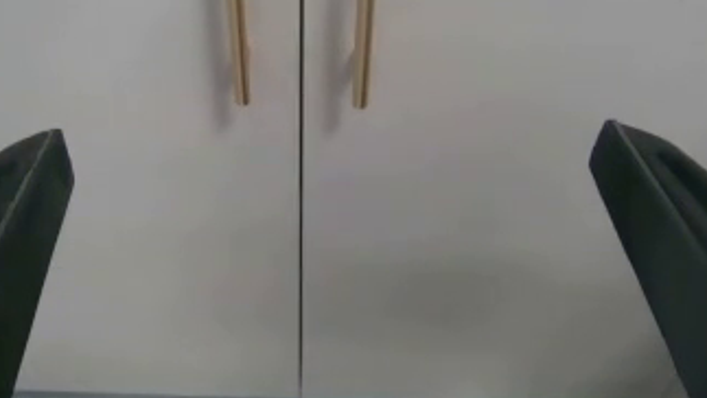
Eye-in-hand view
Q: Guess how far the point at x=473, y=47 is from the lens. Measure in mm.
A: 430 mm
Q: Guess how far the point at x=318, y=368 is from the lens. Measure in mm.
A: 712 mm
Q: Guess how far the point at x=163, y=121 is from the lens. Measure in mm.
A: 483 mm
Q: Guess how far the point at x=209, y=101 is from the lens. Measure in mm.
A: 470 mm
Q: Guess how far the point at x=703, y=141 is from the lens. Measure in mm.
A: 496 mm
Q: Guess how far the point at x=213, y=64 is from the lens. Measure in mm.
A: 449 mm
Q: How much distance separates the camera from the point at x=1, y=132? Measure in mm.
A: 495 mm
